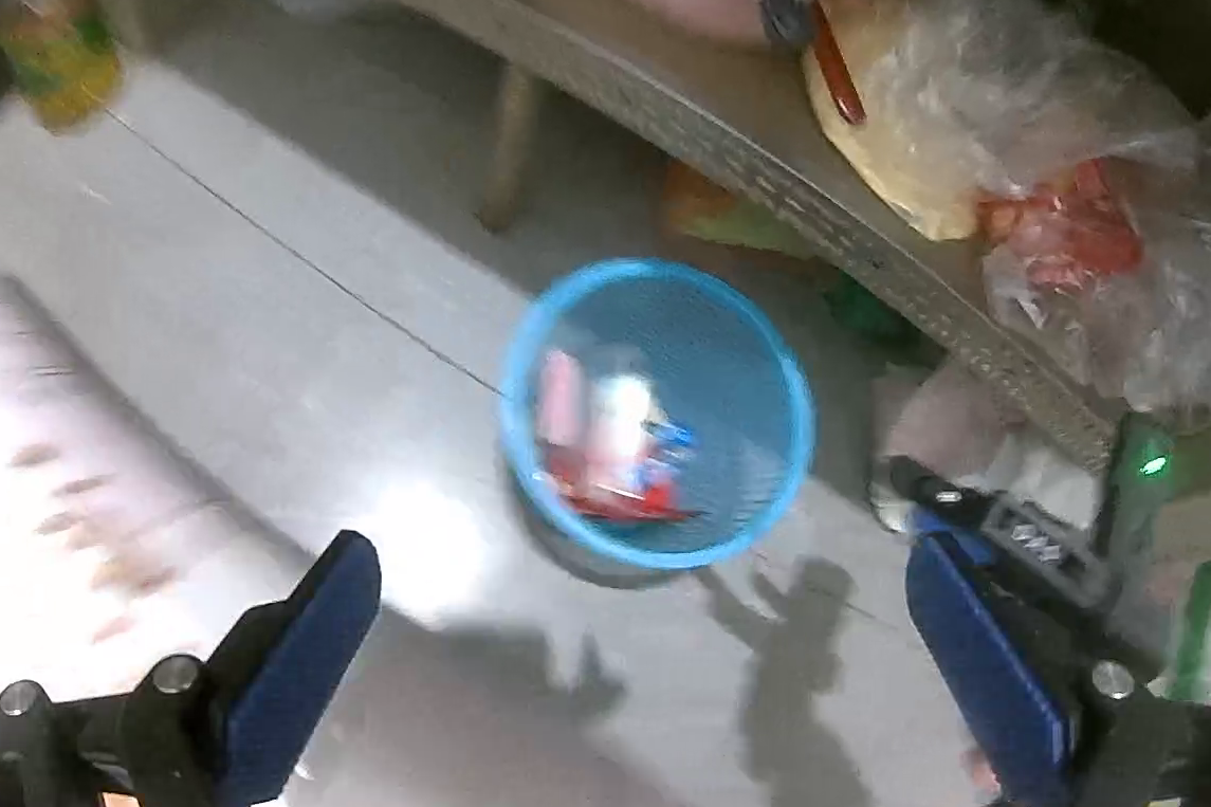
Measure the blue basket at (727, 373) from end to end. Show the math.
Real size: about 24.7 cm
Opposite edges: (514, 339), (795, 493)
Size in the image = sqrt((795 - 514)^2 + (493 - 339)^2) = 320 px
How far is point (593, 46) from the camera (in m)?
0.430
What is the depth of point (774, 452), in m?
0.539
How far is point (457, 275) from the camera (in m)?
0.727
